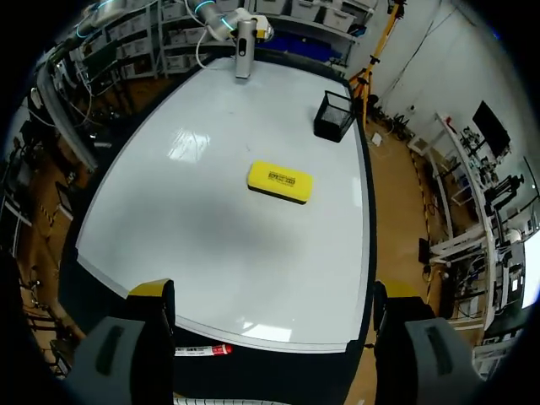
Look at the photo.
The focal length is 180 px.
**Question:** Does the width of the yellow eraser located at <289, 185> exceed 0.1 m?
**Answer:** No.

